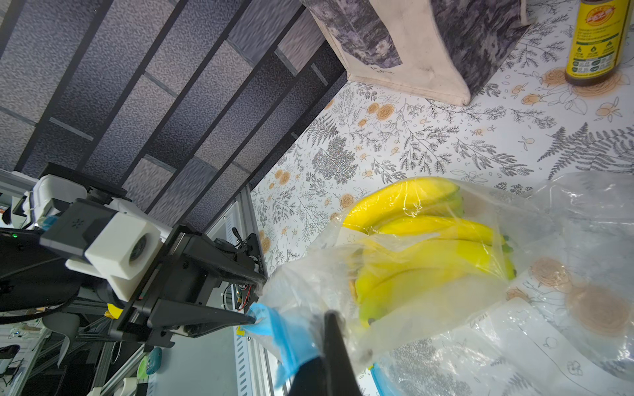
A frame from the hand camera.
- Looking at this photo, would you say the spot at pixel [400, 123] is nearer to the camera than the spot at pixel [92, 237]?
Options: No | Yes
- No
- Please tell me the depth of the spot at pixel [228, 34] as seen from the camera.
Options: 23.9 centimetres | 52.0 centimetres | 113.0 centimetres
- 52.0 centimetres
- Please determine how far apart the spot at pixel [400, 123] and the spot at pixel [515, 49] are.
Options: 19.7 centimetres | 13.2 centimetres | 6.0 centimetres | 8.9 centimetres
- 19.7 centimetres
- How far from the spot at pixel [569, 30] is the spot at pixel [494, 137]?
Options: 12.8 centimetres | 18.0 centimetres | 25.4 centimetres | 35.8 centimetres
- 18.0 centimetres
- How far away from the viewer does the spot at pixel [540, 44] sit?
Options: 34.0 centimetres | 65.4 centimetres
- 34.0 centimetres
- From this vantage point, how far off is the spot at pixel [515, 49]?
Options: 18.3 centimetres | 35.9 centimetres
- 35.9 centimetres
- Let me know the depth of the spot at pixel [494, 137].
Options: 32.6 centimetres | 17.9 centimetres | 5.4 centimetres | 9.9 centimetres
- 32.6 centimetres
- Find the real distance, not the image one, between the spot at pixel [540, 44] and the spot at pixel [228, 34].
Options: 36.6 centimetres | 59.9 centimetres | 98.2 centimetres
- 59.9 centimetres
